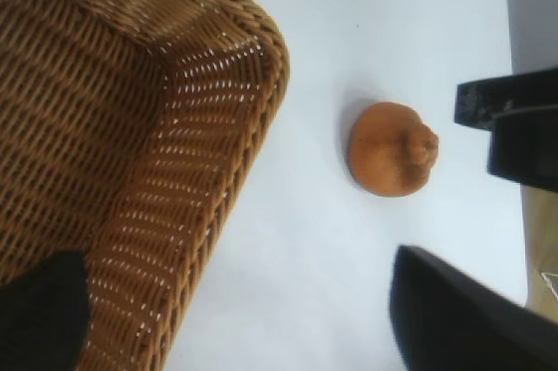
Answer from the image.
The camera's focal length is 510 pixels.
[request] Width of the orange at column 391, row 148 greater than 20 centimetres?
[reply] no
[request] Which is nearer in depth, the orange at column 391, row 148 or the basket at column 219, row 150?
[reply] the basket
